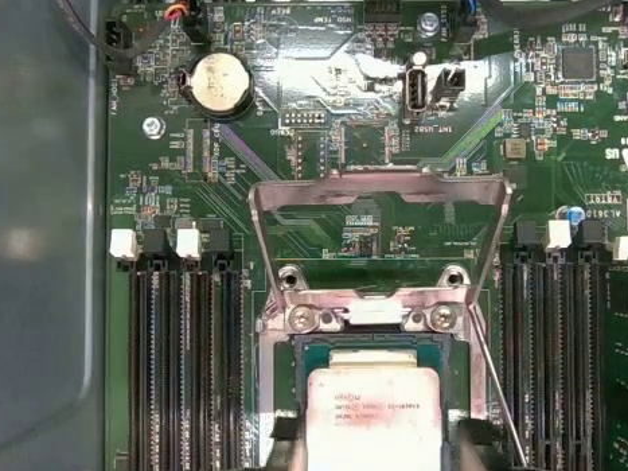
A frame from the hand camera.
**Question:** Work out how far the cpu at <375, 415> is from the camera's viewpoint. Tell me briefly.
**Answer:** The cpu at <375, 415> sits 17.1 cm from the camera.

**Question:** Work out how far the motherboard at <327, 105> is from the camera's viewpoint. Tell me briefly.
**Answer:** The motherboard at <327, 105> sits 18.4 cm from the camera.

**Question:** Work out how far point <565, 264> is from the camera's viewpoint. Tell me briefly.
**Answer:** Point <565, 264> sits 17.2 cm from the camera.

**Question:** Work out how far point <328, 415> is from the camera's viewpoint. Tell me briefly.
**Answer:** Point <328, 415> sits 17.2 cm from the camera.

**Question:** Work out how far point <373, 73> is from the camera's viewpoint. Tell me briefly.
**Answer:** Point <373, 73> sits 18.3 cm from the camera.

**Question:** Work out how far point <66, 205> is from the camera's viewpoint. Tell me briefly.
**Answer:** Point <66, 205> sits 16.9 cm from the camera.

